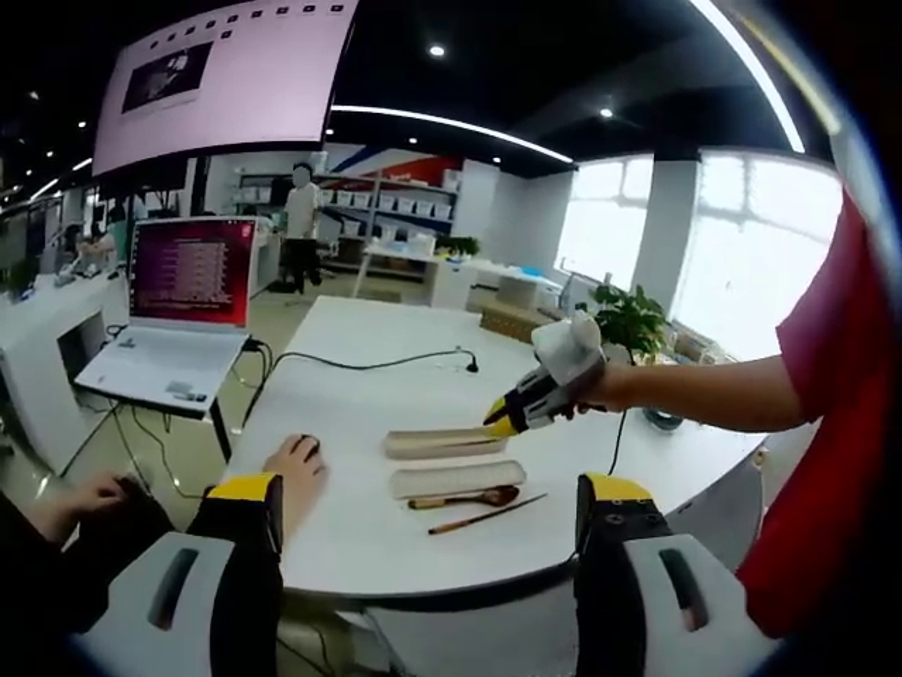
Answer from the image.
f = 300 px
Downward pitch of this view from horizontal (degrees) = 21
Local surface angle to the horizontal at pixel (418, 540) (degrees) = 0
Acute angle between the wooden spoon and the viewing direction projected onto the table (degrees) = 76
